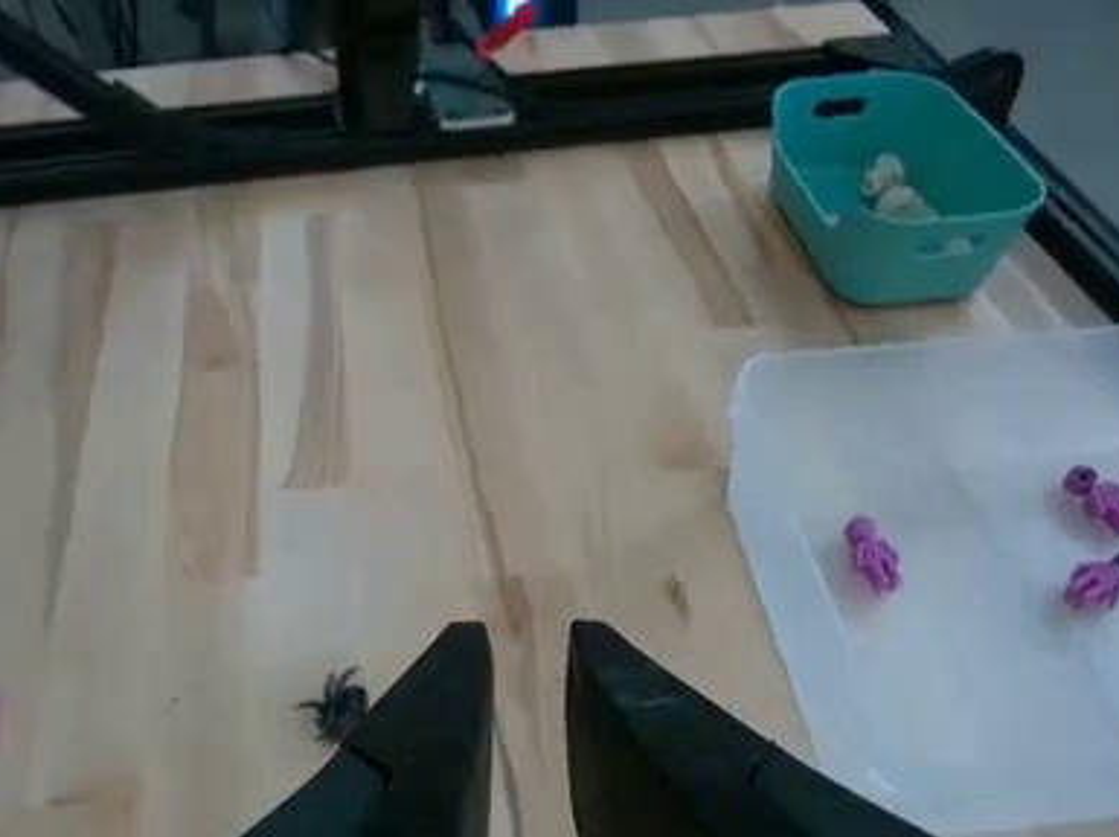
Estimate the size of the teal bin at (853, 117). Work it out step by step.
Real size ≈ 13.7 cm
Opposite edges: (774, 188), (1044, 188)
Size in the image = 1044 − 774 = 270 px
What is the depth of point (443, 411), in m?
0.467
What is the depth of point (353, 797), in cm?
6.6
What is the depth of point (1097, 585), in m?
0.372
